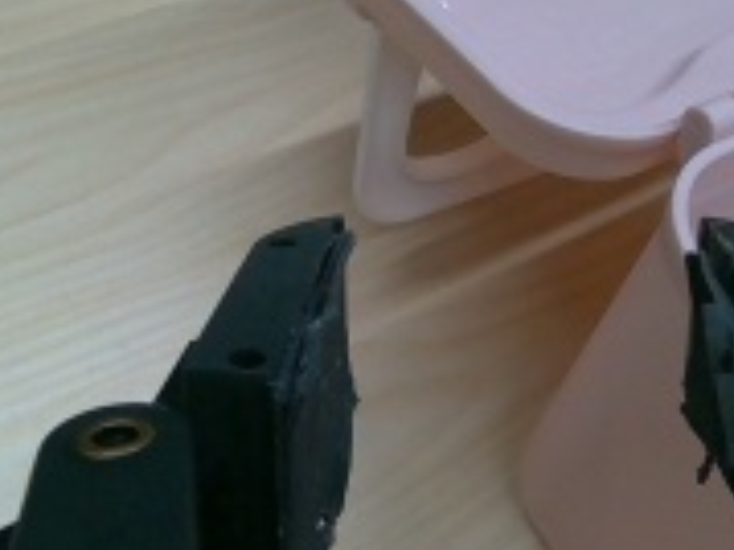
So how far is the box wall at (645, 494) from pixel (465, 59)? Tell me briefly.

Straight line: 10.5 centimeters.

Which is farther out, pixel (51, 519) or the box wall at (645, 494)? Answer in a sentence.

The box wall at (645, 494) lies farther out.

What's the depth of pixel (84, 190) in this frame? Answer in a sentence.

It's about 29.8 centimeters away.

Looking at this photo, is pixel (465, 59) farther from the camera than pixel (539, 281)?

No.

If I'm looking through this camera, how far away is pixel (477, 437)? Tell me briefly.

26.7 centimeters or so.

